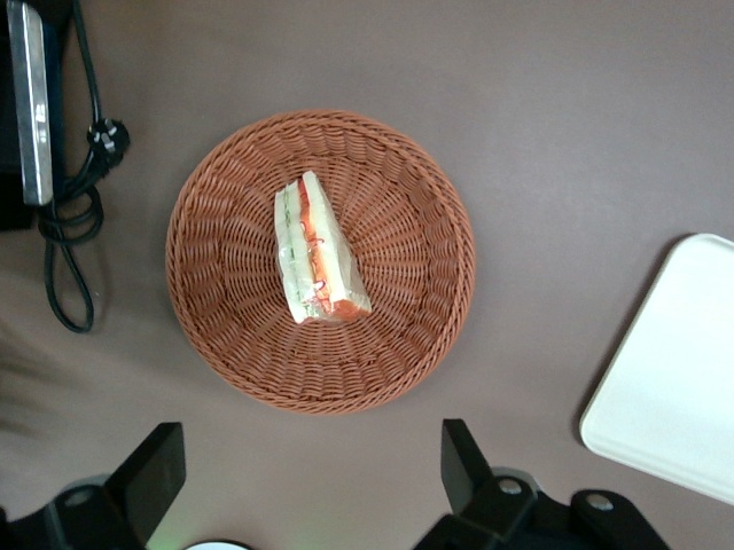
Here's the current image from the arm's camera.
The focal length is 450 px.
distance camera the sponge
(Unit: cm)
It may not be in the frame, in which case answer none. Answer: none
Distance of point (178, 277) from the lens in cm? Answer: 42.2
Give the pixel coordinates of a sandwich. It may not be in the frame, in which case answer none. Answer: (314, 254)
